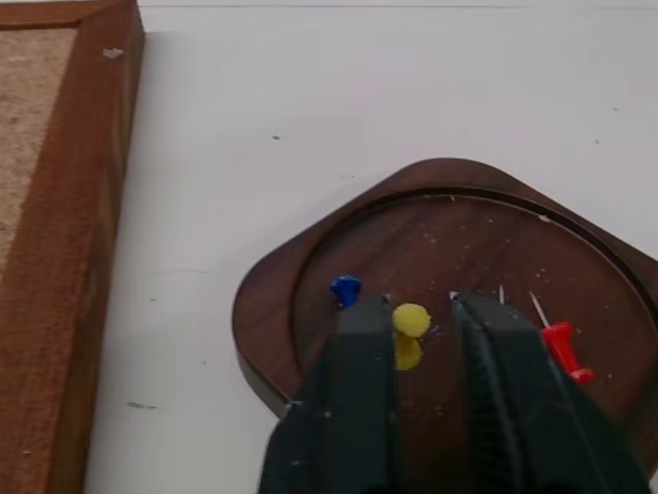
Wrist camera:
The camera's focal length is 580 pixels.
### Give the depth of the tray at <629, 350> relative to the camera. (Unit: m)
Depth: 0.124m.

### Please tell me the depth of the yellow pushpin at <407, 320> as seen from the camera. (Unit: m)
Depth: 0.110m.

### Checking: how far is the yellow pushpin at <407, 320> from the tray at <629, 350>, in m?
0.056m

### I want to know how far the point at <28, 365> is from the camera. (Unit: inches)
Roughly 4.4in.

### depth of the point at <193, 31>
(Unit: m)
The depth is 0.235m.

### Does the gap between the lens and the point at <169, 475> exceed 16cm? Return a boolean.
false

